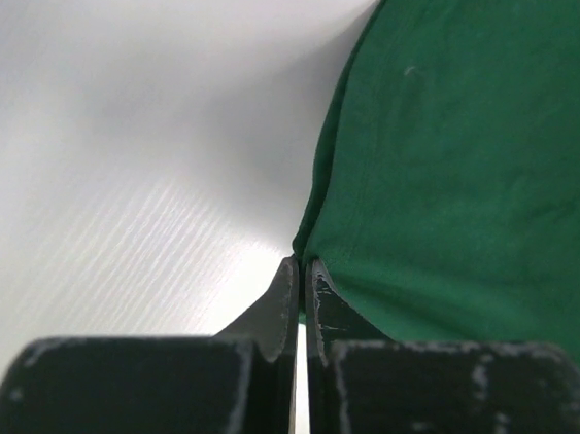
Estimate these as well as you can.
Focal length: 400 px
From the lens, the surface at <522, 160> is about 23 cm away.
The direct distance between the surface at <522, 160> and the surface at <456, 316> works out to 11 cm.
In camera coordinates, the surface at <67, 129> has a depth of 20 cm.
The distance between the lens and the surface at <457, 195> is 23 cm.
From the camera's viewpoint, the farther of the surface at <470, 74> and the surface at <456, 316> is the surface at <456, 316>.
